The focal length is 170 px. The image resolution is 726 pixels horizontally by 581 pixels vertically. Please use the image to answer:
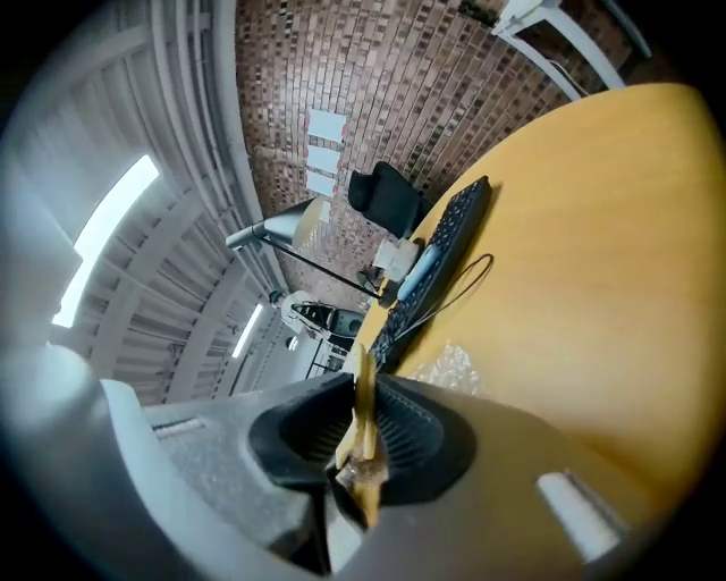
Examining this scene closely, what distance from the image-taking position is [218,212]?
1547mm

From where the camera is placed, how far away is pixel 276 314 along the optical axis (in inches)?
177.14

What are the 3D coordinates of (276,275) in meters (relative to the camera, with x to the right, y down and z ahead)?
(-2.196, -0.367, 3.987)

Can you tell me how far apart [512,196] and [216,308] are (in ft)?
11.38

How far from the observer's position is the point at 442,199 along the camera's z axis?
37.1 cm

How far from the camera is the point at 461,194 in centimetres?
22.2

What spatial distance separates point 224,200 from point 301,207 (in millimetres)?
2070

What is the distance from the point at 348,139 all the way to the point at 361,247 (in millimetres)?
1275

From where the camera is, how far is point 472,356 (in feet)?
0.44

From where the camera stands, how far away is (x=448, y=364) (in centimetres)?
15.9

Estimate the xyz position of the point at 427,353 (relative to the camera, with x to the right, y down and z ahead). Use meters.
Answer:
(0.080, 0.081, 0.205)

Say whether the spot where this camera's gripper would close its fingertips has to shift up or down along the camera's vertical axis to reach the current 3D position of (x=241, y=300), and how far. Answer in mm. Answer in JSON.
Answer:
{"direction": "down", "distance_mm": 171}

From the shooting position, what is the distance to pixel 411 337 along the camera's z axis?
23.9 centimetres

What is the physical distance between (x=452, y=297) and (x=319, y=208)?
39.3 cm

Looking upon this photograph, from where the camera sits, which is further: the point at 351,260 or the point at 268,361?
the point at 268,361

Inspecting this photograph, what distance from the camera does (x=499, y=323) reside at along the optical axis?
0.395 ft

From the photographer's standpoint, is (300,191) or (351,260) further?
(351,260)

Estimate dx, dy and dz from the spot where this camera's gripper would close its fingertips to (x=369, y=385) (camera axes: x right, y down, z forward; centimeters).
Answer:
(1.0, 0.6, -0.8)

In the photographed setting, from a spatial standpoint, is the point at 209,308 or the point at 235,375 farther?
the point at 235,375

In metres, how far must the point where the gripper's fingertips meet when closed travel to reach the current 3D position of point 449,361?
0.11

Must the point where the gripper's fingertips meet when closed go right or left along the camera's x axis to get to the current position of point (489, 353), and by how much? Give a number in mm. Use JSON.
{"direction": "right", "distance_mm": 110}

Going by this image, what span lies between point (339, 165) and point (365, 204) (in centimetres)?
49.0

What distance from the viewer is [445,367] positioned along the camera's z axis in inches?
6.39

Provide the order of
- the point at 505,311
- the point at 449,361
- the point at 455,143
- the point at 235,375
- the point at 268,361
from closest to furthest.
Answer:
the point at 505,311 < the point at 449,361 < the point at 455,143 < the point at 235,375 < the point at 268,361

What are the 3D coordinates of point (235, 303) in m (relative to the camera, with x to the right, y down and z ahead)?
(-2.696, 0.285, 3.088)

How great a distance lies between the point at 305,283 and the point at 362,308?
4.728 feet

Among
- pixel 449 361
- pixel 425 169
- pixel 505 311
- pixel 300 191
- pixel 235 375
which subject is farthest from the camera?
pixel 235 375
